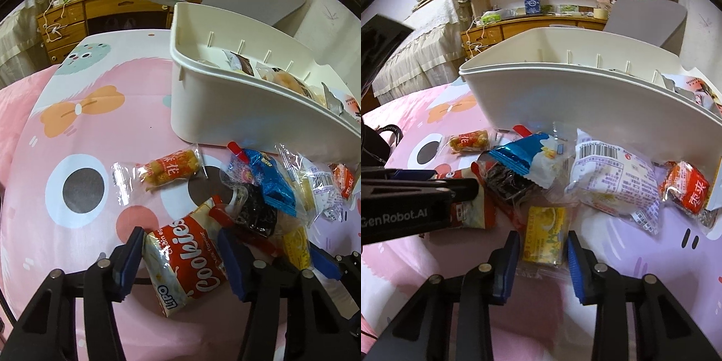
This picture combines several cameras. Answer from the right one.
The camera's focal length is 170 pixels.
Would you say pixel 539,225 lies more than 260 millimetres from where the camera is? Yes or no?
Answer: no
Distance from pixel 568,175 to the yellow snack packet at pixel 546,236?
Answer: about 4.4 centimetres
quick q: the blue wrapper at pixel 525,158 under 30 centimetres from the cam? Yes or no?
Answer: yes
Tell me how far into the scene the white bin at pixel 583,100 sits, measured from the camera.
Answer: about 12.2 centimetres
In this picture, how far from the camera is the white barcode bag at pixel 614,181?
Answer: about 10.3 centimetres
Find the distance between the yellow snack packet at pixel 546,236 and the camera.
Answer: about 11.2 centimetres
